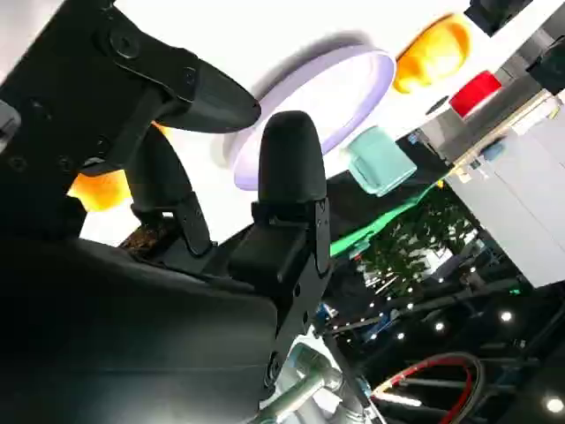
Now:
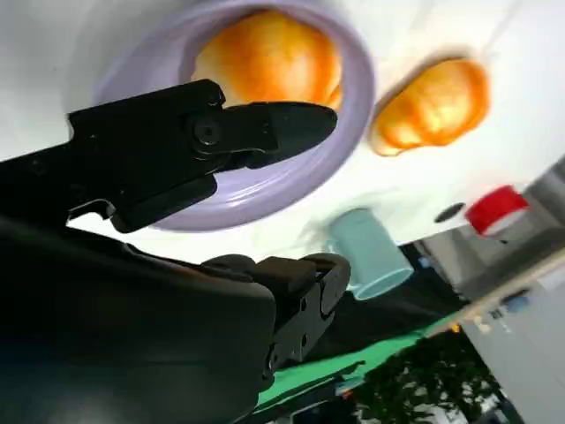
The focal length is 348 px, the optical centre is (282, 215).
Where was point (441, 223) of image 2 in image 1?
[431, 113]
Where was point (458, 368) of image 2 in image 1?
[443, 215]
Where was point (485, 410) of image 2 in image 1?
[467, 242]
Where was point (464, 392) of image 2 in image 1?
[450, 233]
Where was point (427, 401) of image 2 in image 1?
[419, 246]
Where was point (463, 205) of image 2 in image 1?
[447, 97]
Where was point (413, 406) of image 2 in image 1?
[408, 253]
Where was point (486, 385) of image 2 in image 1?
[468, 223]
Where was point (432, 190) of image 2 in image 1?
[424, 96]
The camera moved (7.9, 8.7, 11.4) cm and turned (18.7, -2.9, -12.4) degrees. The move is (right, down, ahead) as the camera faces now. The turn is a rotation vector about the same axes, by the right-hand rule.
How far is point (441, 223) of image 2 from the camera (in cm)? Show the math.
Match in image 1: (431, 113)
Lens distortion: small
Without the rotation = (431, 113) rotated by (-18.7, 2.9, 12.4) degrees = (454, 263)
Parallax in y = 263 − 223 = 40 px
Pixels from centre = 263 − 215 = 48 px
Depth = (focal length × move down − pixels from centre × move ahead) / parallax = (348 × 8.7 − 48 × 11.4) / 40 = (3027.6 − 547.2) / 40 = 2480.4 / 40 = 62.0 cm
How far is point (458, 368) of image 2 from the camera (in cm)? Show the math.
Match in image 1: (443, 215)
Lens distortion: small
Without the rotation = (443, 215) rotated by (-18.7, 2.9, 12.4) degrees = (461, 375)
Parallax in y = 375 − 368 = 7 px, too small to triangulate
Depth by eye ≈ 305.3 cm
